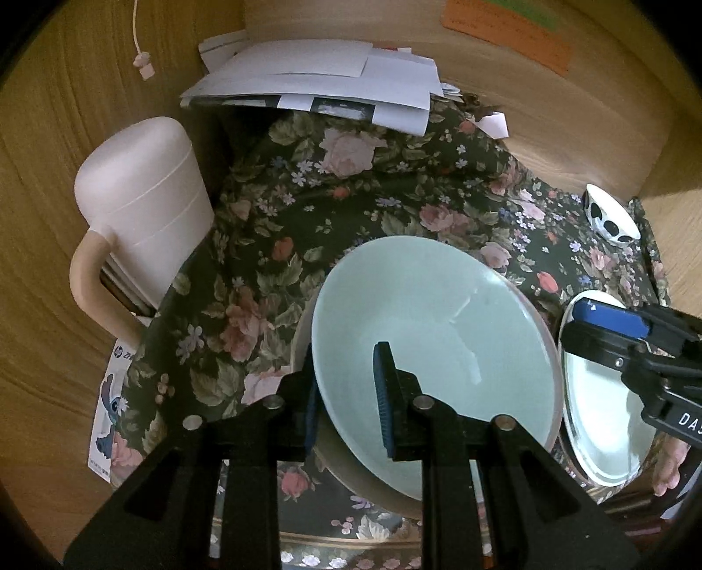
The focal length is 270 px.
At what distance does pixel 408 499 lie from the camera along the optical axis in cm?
7.2

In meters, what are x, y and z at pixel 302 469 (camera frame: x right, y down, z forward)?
(-0.030, 0.115, 0.135)

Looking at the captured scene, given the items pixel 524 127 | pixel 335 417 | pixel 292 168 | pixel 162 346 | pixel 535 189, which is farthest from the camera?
pixel 535 189

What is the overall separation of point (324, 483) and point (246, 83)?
0.965 ft

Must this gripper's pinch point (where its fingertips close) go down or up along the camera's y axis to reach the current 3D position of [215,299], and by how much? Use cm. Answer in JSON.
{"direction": "up", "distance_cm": 2.4}

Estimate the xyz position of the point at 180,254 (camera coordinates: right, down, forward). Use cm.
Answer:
(-10.4, -1.7, 13.9)

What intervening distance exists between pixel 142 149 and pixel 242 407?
0.166 meters

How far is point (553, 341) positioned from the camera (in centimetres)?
13.3

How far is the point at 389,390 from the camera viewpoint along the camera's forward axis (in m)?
0.084

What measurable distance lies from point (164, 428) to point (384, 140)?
11.24 inches

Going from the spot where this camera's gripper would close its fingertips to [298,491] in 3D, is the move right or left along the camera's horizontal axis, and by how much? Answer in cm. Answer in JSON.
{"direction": "left", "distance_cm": 3.3}

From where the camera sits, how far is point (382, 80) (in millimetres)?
164

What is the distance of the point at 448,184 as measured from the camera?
30.5 centimetres

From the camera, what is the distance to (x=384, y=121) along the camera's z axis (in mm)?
166

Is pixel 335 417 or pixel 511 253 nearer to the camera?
pixel 335 417

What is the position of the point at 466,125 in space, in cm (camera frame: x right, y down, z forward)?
(12.0, -16.4, 22.6)

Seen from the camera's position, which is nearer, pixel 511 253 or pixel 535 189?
pixel 511 253

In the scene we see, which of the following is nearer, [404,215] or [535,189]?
[404,215]

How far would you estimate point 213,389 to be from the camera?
0.545 ft

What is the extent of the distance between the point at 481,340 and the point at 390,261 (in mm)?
75

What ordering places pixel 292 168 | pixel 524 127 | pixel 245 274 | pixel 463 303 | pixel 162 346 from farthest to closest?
pixel 524 127, pixel 292 168, pixel 245 274, pixel 463 303, pixel 162 346

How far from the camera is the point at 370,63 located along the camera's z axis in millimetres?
180

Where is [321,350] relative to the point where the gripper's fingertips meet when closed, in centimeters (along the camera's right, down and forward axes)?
(-1.1, -1.0, -3.3)

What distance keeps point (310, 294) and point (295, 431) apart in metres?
0.139

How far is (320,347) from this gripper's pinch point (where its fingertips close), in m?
0.036

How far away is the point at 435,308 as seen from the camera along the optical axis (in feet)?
0.503
